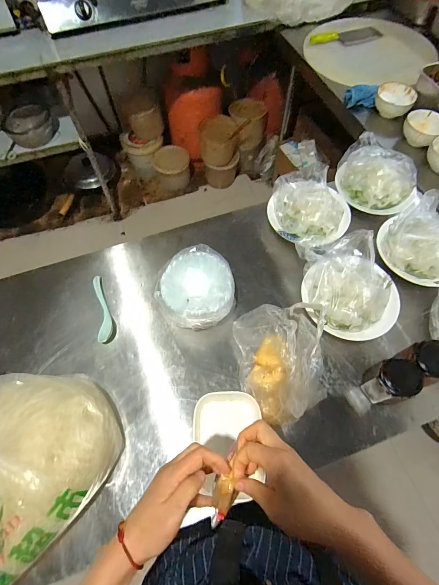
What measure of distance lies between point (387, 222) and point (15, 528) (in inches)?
34.21

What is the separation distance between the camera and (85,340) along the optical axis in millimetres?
662

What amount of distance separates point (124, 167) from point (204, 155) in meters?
0.652

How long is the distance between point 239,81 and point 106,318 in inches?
65.35

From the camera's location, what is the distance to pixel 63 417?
0.500 m

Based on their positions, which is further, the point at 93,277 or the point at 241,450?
the point at 93,277

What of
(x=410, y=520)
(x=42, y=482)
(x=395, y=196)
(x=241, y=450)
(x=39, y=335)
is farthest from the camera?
(x=410, y=520)

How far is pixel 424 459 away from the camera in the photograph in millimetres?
1214

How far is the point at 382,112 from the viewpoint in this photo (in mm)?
977

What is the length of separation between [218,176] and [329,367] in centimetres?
155.6

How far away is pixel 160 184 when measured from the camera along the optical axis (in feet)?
6.202

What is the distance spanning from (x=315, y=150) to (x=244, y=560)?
1554 mm

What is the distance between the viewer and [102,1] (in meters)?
1.196

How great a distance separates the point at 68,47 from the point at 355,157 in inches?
50.09

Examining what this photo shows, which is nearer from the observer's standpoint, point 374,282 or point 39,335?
point 374,282

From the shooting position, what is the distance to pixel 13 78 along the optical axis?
1141 mm

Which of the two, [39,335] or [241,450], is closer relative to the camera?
[241,450]

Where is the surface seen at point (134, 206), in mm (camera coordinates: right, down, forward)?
(-502, -507, 1854)

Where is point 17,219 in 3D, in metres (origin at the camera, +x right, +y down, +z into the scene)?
(-1.227, -0.446, 1.902)

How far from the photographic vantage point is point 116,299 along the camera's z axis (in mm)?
715

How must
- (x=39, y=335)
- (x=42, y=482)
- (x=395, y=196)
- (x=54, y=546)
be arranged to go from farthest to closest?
(x=395, y=196) → (x=39, y=335) → (x=54, y=546) → (x=42, y=482)

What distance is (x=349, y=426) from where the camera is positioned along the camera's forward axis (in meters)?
0.583

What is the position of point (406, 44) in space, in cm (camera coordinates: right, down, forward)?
(72.2, -95.9, 121.3)
